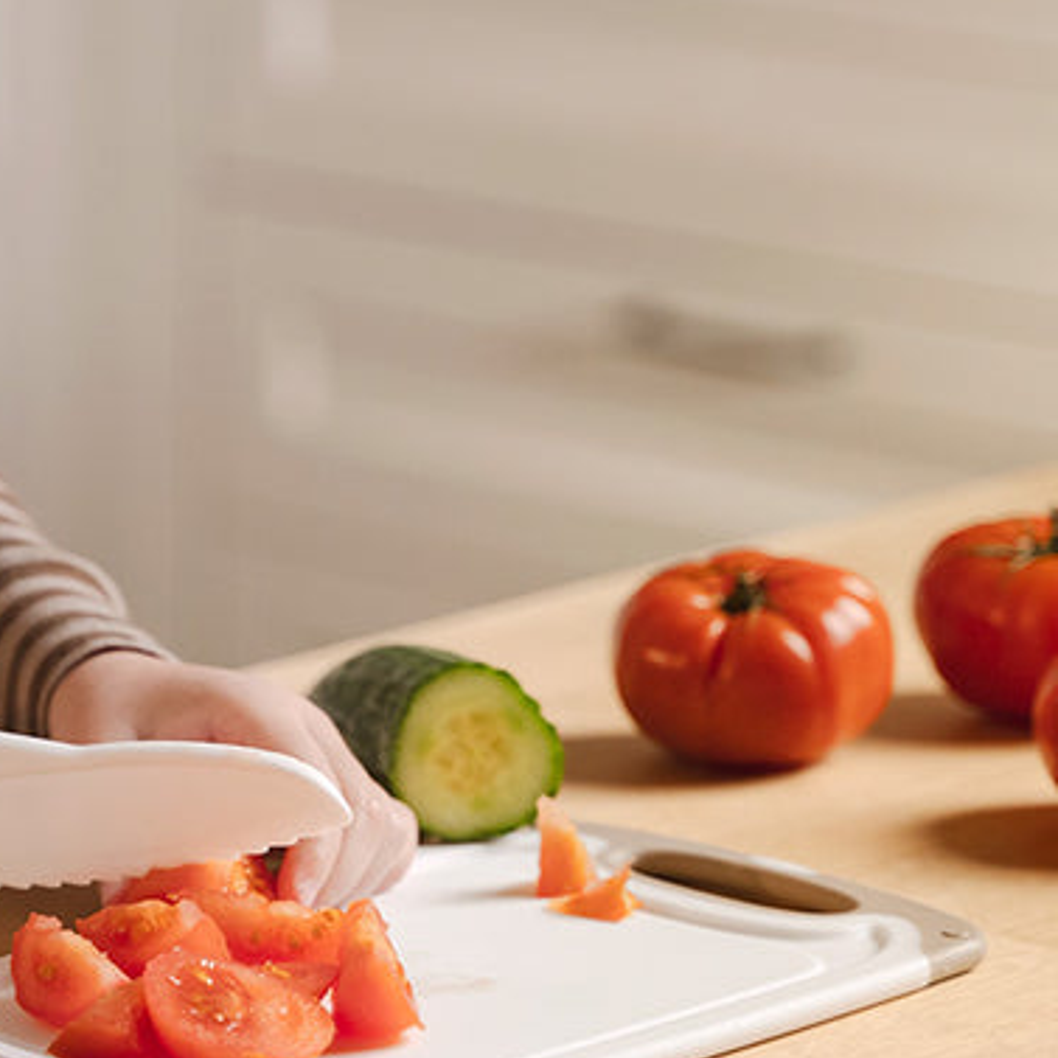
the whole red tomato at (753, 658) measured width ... 0.3 ft
